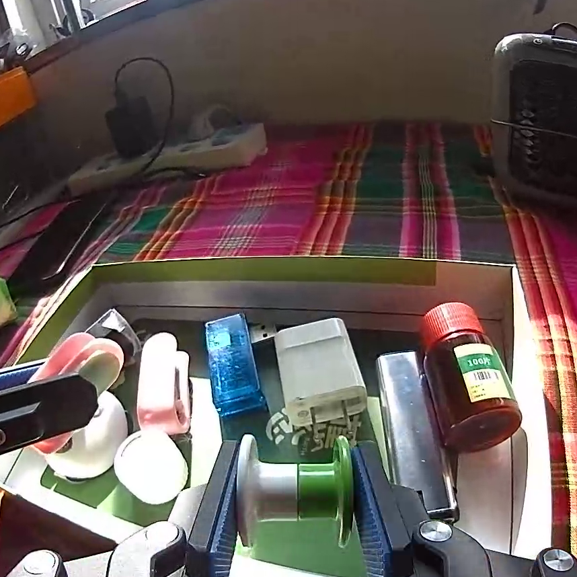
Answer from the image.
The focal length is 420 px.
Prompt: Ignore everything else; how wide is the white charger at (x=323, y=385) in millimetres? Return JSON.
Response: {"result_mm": 32}

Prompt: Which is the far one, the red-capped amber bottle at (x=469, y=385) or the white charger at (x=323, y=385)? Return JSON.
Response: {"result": "white charger"}

